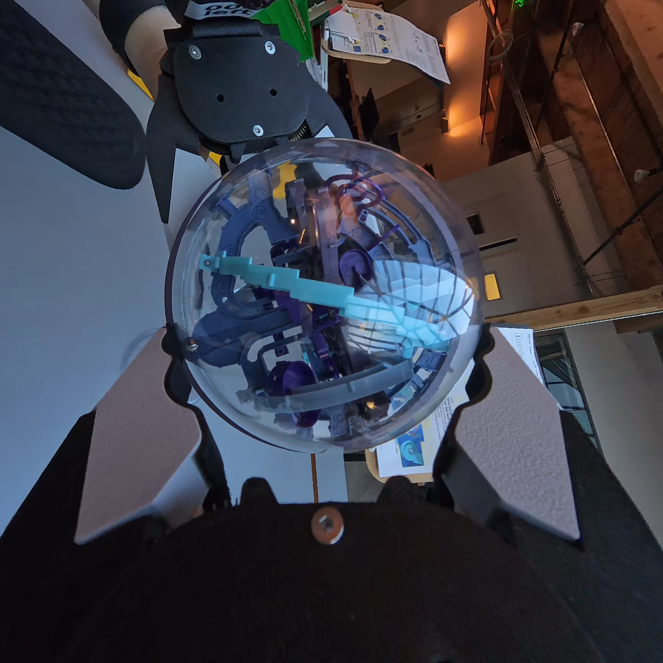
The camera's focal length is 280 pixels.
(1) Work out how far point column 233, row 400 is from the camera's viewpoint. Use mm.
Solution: Depth: 122 mm.
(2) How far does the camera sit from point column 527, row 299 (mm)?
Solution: I'd say 4184 mm.
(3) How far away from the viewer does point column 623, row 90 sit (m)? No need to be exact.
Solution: Its depth is about 3.19 m.
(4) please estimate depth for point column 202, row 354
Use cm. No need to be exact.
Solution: Maybe 12 cm.
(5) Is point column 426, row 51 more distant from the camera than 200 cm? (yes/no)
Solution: no
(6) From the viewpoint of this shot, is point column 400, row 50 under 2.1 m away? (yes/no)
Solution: yes
